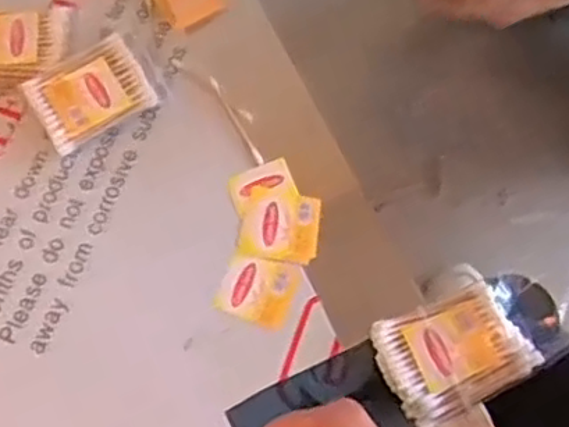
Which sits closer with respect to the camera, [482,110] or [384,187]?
[482,110]

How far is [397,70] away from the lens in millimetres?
1266

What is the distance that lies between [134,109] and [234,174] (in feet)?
0.256

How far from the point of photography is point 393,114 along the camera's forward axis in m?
1.318

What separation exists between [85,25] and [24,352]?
229 millimetres

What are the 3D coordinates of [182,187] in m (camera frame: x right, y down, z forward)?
(-0.065, -0.017, 0.527)

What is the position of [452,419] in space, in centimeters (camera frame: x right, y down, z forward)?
(9.5, 11.6, 46.3)

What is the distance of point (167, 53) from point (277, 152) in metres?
0.110

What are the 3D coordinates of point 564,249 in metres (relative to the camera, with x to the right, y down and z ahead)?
(0.424, 0.055, 1.237)

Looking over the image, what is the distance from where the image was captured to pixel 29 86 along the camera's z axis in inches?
20.82

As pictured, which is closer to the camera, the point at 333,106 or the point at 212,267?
the point at 212,267

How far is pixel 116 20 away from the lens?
1.889 feet

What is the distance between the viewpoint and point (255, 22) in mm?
567

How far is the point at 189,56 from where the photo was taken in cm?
56.1

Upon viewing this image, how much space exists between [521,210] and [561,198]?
3.09 inches

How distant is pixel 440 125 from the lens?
1268mm

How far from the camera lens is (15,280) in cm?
51.0

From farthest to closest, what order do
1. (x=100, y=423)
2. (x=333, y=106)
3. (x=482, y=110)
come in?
(x=333, y=106)
(x=482, y=110)
(x=100, y=423)

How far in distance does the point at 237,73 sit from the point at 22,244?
17.7 cm

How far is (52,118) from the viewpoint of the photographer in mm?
526

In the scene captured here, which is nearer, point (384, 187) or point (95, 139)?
point (95, 139)

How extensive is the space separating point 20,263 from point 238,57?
0.639ft

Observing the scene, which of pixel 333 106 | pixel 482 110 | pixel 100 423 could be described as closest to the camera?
pixel 100 423
